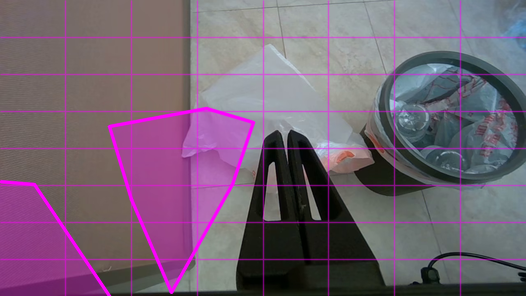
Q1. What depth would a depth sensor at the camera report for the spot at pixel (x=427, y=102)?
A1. About 0.567 meters.

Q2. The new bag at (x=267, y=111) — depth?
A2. About 0.523 meters.

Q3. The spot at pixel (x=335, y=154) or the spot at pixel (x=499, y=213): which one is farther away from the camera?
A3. The spot at pixel (x=499, y=213).

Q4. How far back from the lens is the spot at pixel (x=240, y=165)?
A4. About 0.555 meters.

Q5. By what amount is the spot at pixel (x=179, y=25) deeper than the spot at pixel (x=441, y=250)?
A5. About 0.100 meters.

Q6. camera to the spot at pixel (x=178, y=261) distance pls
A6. About 0.515 meters.

